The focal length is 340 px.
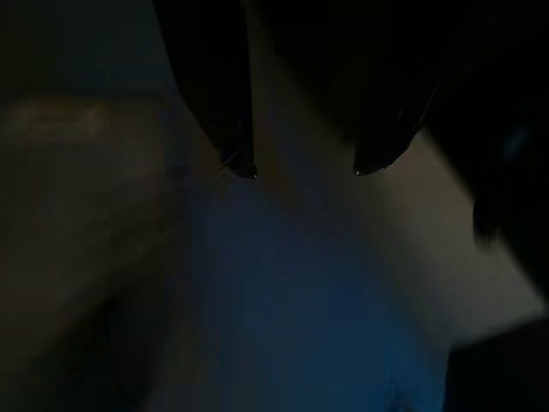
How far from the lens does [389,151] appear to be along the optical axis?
94mm

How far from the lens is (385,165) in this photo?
0.334ft

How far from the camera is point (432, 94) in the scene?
74 mm
